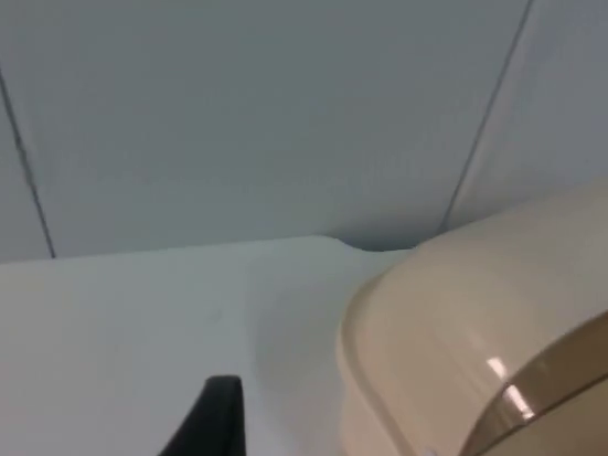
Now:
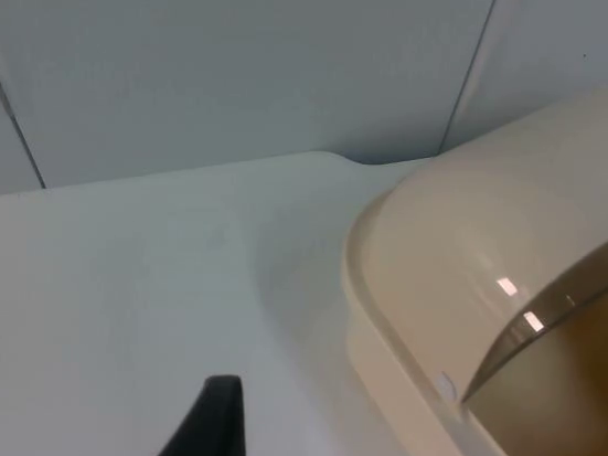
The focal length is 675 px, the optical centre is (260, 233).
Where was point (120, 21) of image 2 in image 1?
[142, 105]
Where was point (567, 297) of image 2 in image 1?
[550, 374]
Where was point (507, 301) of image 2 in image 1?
[493, 376]
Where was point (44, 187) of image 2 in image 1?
[54, 256]
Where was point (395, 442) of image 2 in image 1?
out of view
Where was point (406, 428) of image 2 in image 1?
out of view
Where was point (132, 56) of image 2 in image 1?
[150, 137]
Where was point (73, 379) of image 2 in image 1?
[67, 445]
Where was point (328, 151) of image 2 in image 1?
[329, 236]
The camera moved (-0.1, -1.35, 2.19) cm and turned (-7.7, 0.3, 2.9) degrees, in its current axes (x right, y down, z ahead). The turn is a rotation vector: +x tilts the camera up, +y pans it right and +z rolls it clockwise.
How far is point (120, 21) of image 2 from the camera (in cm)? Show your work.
Same point in image 1: (142, 105)
Lens distortion: small
With the camera's turn undone = (142, 105) rotated by (7.7, -0.3, -2.9) degrees = (125, 14)
Disparity in y = 14 - 21 = -7 px, too small to triangulate
Depth ≈ 49.6 cm
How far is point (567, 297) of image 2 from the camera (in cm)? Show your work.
Same point in image 1: (550, 374)
Lens distortion: small
With the camera's turn undone = (550, 374) rotated by (7.7, -0.3, -2.9) degrees = (545, 267)
Disparity in y = 267 - 297 = -30 px
Pixels from centre = 267 - 233 = 34 px
Depth = (focal length × move down - pixels from centre × move ahead) / disparity = (675 × (-1.35) - 34 × 2.19) / (-30) = (-911.25 - 74.46) / (-30) = -985.71 / (-30) = 32.9 cm
